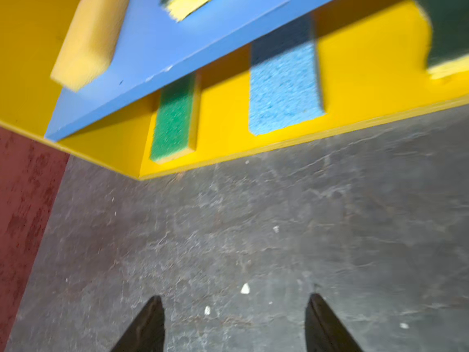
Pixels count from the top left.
Q1. Which way should the end effector shift to line up with the green sponge at (173, 132), left or right?
A1. Left.

Q2. Which way should the end effector shift to line up with the blue sponge at (285, 99), left or right?
A2. Right.

Q3. Forward gap along the tool axis between gripper tips and the green sponge at (173, 132)?
A3. ~27.1cm.

Q4. Measured only along the gripper's pointing direction, how far away from the fingertips is the blue sponge at (285, 99)?
A4. ~20.6cm.

Q5. Need the vertical delta between the gripper's pointing axis and the blue sponge at (285, 99) in tool coordinates.
A5. Up by 1.3cm.

